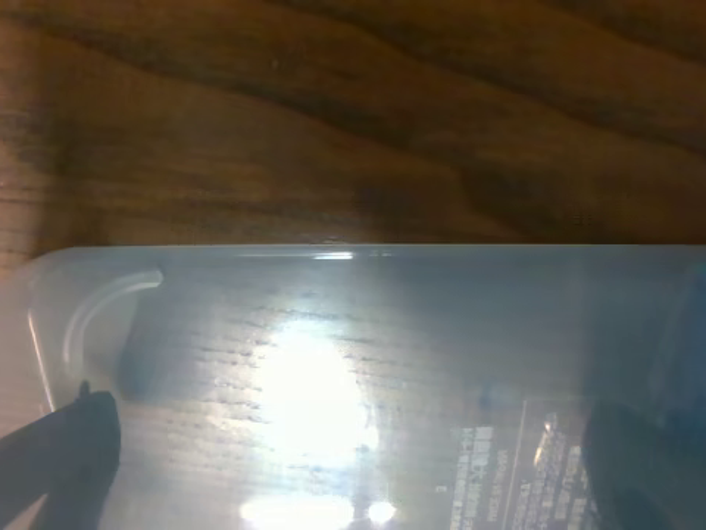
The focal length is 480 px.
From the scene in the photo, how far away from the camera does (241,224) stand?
0.294 ft

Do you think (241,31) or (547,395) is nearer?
(241,31)

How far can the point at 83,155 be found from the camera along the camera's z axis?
85mm

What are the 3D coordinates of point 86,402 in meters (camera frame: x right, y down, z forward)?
(-0.049, 0.025, 0.086)

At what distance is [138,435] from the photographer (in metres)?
0.108

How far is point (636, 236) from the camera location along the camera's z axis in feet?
0.293

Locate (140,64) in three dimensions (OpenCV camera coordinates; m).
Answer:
(-0.036, -0.034, 0.079)

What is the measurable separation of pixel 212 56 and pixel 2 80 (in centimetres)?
3.7

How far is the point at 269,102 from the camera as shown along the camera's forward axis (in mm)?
81

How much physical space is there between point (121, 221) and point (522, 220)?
0.246 ft

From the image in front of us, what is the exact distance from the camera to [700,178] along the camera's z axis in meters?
0.086

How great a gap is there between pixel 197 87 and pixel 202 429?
7.2 centimetres

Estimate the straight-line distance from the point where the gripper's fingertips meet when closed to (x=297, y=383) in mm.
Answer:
16

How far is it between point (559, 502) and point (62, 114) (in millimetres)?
133

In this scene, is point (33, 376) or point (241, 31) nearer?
point (241, 31)

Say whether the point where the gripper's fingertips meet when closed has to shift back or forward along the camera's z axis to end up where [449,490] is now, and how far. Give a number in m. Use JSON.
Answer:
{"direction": "forward", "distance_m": 0.017}

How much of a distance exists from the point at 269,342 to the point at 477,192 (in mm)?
50

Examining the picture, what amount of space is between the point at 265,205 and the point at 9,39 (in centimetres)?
5.0

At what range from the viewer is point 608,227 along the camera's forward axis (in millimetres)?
89

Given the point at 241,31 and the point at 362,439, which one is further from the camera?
the point at 362,439

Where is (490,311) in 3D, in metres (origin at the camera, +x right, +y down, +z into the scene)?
(0.027, 0.009, 0.095)

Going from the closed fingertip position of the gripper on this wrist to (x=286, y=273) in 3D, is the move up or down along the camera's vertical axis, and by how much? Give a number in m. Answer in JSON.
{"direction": "up", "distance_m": 0.033}

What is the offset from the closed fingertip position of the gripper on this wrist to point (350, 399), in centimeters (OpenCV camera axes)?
(0.0, -0.5, 0.8)

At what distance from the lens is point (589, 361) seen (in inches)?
3.89

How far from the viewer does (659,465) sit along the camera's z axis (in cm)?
7.4
